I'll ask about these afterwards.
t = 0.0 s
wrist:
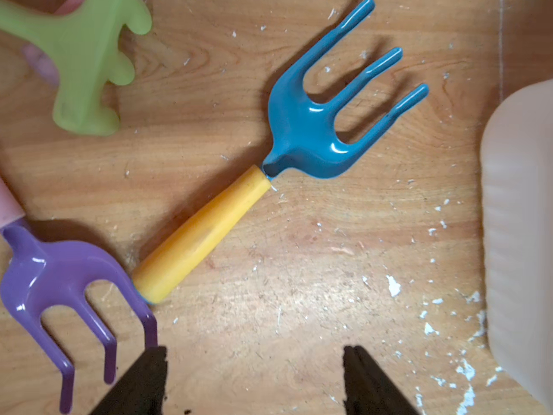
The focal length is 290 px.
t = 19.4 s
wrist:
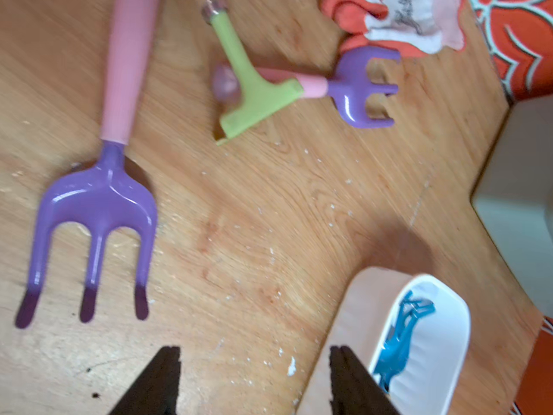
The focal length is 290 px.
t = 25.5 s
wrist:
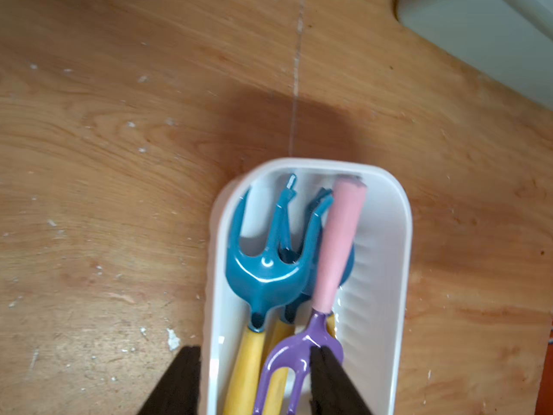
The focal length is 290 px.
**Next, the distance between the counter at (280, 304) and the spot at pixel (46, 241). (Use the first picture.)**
Approx. 16.0 cm

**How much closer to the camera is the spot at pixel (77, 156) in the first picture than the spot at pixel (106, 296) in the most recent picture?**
4.0 cm

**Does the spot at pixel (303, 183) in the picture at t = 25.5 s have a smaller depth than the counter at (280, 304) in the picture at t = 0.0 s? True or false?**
False

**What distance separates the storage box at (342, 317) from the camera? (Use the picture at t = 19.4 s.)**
Approx. 31.9 cm

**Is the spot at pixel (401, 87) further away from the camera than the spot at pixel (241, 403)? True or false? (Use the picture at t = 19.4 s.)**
True

